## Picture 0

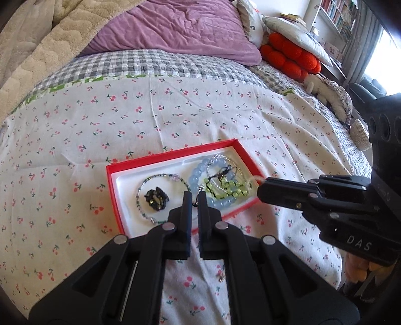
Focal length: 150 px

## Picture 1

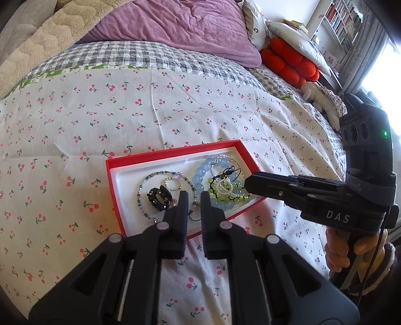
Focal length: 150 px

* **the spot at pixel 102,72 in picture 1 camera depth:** 0.225 metres.
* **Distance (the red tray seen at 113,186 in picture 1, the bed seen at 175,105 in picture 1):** 0.212 metres.
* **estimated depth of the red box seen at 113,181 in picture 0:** 0.148 metres.
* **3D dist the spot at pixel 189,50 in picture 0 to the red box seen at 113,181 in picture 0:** 0.531 metres.
